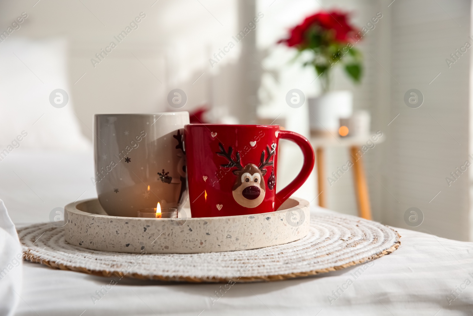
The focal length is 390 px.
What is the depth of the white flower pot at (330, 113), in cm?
206.6
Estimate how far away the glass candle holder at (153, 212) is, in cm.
52.0
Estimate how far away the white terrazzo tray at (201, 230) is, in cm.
44.0
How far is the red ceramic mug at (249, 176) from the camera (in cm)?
50.0
